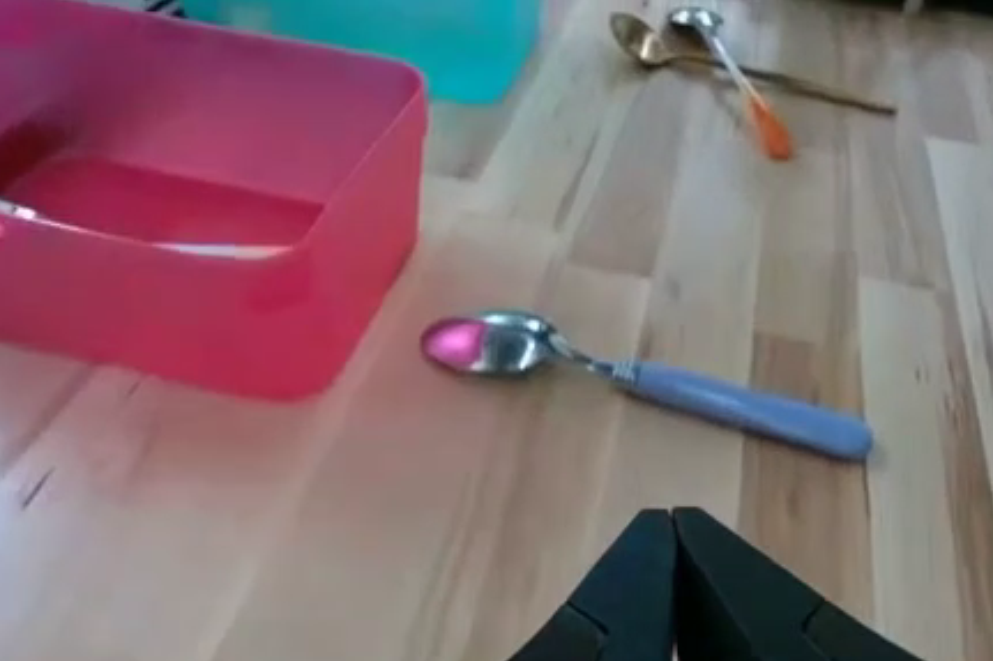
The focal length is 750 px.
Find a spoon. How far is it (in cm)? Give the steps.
Location: (498, 342)
Edge pixels: (429, 327), (867, 426)
Apparent span = sqrt((867 - 429)^2 + (426 - 327)^2) = 449 px
True span: about 16.2 cm
Distance from the camera = focal length * true span / apparent span = 750 * 16.2 / 449 = 27.1 cm
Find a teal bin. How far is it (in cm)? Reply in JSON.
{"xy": [461, 35], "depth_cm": 36.8}
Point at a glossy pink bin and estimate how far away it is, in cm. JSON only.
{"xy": [171, 130], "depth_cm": 31.0}
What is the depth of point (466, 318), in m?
0.277
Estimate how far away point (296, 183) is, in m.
0.317
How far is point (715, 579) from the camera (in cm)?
8.1
